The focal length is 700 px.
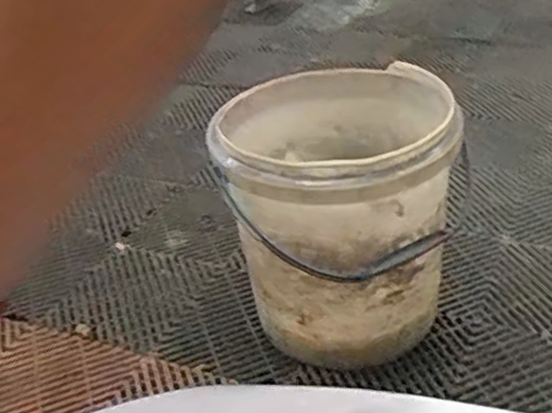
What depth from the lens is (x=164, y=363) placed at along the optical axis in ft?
3.125

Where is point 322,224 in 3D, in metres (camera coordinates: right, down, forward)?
(0.052, 0.020, 0.780)

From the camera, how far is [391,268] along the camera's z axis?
31.98 inches

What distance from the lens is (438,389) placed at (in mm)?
862

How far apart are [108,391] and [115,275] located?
0.770 ft

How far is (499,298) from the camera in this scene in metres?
0.978

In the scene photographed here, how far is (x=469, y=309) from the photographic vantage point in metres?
0.964

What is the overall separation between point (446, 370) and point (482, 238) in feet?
0.987

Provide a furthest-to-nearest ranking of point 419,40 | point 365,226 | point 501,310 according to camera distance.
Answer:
point 419,40
point 501,310
point 365,226

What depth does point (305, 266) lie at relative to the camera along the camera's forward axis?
779 millimetres

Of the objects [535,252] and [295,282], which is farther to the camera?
[535,252]

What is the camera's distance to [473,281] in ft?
3.310

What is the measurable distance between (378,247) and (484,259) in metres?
0.346

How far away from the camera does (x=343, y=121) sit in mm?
985

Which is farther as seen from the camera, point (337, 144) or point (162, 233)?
point (162, 233)

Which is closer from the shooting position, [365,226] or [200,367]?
[365,226]

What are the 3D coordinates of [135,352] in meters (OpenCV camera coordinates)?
(-0.191, 0.200, 0.981)

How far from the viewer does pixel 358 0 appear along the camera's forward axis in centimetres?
218.5

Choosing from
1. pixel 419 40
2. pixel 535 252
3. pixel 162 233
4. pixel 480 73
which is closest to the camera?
pixel 535 252

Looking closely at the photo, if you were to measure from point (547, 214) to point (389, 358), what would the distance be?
449 mm

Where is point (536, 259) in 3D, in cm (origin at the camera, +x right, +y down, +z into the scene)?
(39.8, 8.1, 104.2)

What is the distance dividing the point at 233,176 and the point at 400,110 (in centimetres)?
26.8

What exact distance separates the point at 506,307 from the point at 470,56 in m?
0.919
